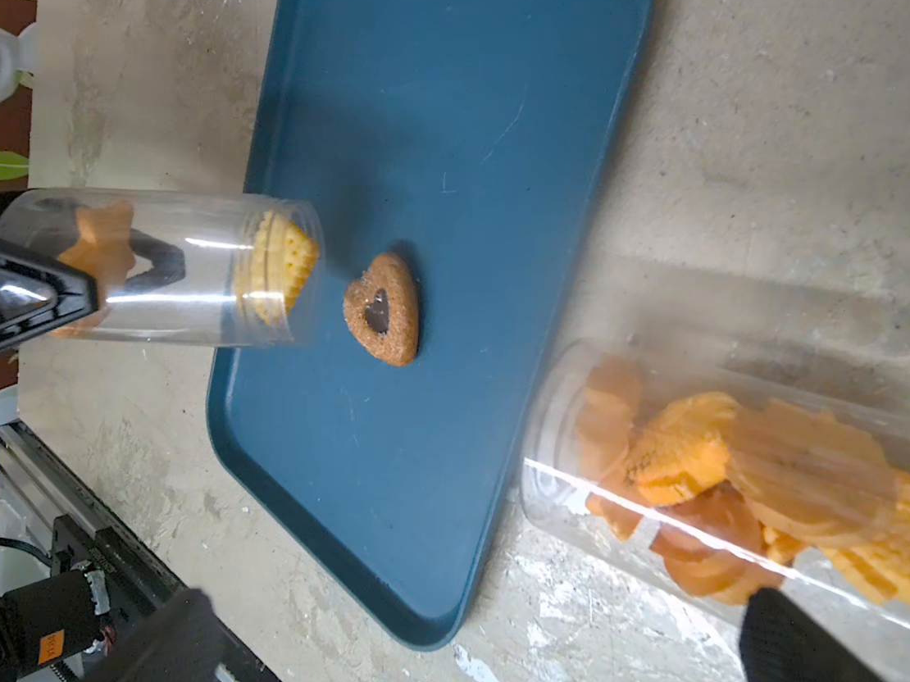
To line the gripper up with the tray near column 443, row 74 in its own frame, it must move 63 millimetres up.
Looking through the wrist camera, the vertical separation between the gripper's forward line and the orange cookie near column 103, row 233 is 11 millimetres up.
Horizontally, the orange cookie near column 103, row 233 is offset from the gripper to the left.
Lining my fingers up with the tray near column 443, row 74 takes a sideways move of 17 millimetres left.
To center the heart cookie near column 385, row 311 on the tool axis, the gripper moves 45 millimetres left and 32 millimetres down.
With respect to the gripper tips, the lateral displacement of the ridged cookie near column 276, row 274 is 84 millimetres left.
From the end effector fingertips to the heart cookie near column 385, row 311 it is 182 millimetres.
